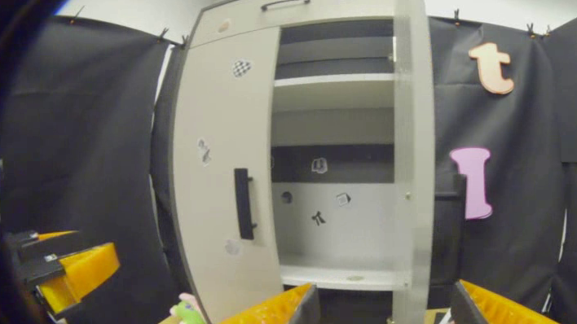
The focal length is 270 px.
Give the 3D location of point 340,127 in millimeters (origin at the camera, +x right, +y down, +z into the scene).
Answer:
(156, -122, 793)

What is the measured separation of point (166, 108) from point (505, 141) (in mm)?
1482

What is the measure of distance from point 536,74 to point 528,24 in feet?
1.142

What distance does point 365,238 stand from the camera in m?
0.782

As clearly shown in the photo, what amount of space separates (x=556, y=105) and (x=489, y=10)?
628 mm

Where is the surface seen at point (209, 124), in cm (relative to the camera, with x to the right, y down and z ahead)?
(-17.1, -8.8, 53.4)

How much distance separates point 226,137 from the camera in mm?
519

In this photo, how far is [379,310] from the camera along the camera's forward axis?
631 millimetres

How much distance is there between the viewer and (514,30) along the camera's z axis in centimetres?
72.6

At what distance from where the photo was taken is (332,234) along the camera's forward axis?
821 millimetres

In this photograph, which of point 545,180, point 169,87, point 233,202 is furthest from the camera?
point 169,87

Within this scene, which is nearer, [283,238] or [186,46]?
[186,46]

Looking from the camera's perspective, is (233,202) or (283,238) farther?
(283,238)

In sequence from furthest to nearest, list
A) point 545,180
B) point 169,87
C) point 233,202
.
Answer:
point 169,87, point 545,180, point 233,202

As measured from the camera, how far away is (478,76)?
79.4 cm

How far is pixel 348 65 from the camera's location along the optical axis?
2.469 feet

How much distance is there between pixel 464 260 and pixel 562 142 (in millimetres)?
726

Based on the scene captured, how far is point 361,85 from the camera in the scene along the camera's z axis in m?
0.492

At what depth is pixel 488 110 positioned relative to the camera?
778 mm

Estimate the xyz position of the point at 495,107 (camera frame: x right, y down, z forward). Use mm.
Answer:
(770, -272, 764)

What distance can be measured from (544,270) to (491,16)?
140.6 centimetres

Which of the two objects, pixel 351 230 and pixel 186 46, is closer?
pixel 186 46

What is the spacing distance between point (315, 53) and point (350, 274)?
0.684 metres
